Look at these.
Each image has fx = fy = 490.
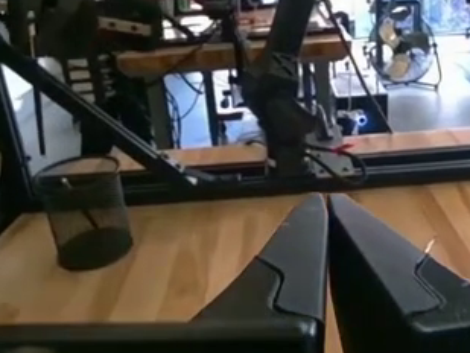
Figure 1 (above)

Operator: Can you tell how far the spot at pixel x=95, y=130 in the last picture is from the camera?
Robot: It's roughly 64.7cm from the lens.
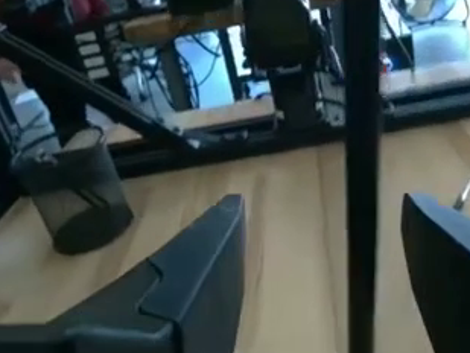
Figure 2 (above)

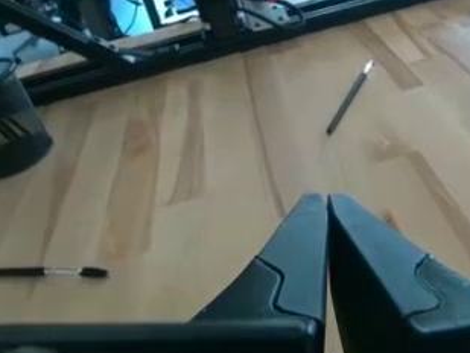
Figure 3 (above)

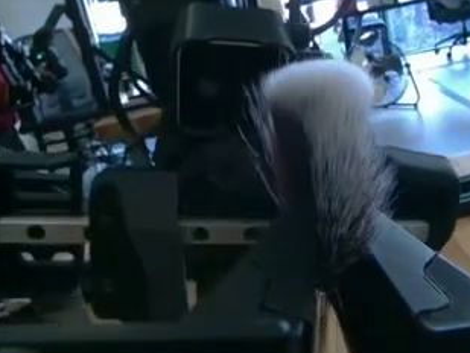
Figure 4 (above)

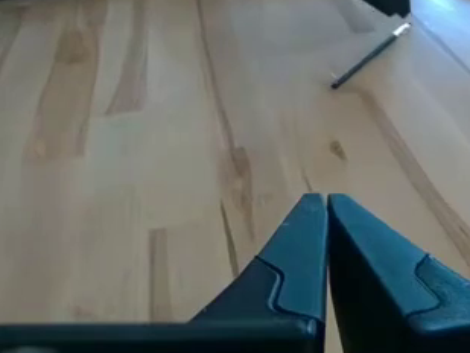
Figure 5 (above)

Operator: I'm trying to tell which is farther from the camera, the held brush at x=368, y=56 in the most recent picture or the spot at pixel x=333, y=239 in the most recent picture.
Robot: I'd go with the held brush at x=368, y=56 in the most recent picture.
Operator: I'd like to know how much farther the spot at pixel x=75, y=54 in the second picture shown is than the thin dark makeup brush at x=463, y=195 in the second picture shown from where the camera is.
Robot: The spot at pixel x=75, y=54 in the second picture shown is farther by 128.4cm.
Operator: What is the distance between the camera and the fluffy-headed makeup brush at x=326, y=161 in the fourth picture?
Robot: Close to 8.7cm.
